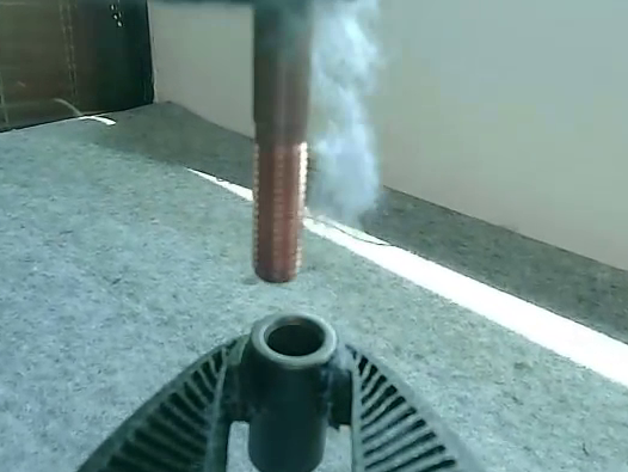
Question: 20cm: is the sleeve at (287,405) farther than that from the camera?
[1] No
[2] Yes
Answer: [1]

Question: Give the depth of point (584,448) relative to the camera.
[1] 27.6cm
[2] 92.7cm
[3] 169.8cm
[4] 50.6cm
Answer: [1]

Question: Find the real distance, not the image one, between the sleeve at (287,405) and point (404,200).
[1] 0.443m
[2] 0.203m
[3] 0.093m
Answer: [1]

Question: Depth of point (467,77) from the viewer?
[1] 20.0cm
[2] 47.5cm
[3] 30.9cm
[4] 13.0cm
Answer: [2]

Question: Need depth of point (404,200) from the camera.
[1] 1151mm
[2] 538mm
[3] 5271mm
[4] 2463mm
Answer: [2]

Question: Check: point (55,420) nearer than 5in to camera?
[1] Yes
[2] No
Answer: [2]

